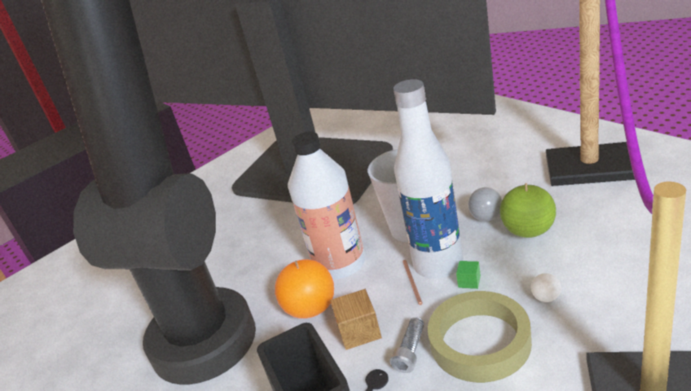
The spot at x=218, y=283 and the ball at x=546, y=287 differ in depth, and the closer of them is the ball at x=546, y=287.
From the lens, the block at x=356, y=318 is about 662 mm away.
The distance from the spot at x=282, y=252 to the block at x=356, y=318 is 213 mm.
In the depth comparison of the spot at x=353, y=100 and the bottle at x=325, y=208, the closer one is the bottle at x=325, y=208.
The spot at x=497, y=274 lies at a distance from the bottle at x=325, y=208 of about 208 mm.
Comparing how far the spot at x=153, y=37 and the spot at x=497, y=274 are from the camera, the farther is the spot at x=153, y=37.
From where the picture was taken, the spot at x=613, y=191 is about 807 mm away.
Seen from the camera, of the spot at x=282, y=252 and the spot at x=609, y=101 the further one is the spot at x=609, y=101.
